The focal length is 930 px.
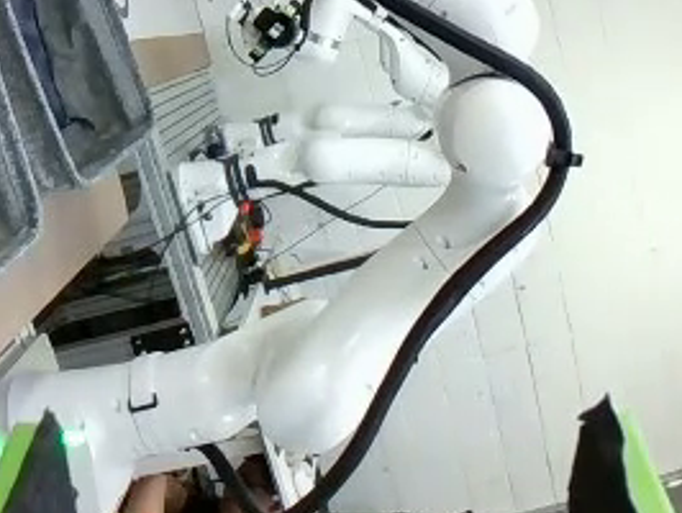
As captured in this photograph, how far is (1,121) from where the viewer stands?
65.8cm

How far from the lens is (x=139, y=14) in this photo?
213.7 cm

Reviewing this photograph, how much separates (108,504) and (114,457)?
7.0 centimetres

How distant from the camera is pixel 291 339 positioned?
0.947 metres

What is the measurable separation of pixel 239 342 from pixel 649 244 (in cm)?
302.1

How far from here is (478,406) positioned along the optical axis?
3882 millimetres

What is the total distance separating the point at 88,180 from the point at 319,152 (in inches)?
52.79

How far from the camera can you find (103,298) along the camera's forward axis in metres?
2.513

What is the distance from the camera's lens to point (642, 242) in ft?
12.066

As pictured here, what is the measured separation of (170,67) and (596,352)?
7.569 feet

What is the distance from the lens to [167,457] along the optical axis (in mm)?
1022

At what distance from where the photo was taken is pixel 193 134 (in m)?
2.359

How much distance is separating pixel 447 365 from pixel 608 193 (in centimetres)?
95.9

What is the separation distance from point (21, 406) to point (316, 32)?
121.1 cm

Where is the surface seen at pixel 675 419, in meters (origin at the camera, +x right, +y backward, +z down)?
(1.479, -3.908, 0.728)

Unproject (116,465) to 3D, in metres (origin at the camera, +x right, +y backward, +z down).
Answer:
(-0.243, -0.989, 0.233)

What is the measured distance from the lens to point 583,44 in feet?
11.446

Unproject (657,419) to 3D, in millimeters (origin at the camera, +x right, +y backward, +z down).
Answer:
(1395, -3911, 724)
